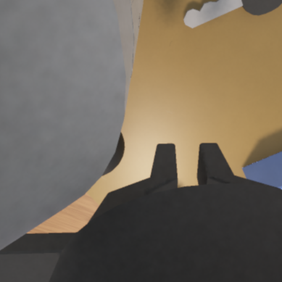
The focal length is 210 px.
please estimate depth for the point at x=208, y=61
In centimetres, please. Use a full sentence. Measured from the camera, the point at x=208, y=61 is 12 cm away.
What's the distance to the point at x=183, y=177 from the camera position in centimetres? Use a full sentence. In camera coordinates, the point at x=183, y=177 has a depth of 19 cm.
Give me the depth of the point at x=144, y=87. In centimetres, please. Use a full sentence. Seen from the camera, the point at x=144, y=87 lies at a depth of 14 cm.
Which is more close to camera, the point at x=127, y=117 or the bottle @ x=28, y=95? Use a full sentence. Measured from the camera, the closer of the point at x=127, y=117 and the bottle @ x=28, y=95 is the bottle @ x=28, y=95.
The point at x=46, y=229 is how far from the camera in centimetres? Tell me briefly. The scene depth at the point at x=46, y=229 is 26 cm.
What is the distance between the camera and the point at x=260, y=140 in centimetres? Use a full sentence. In this image, the depth of the point at x=260, y=140 is roughly 16 cm.
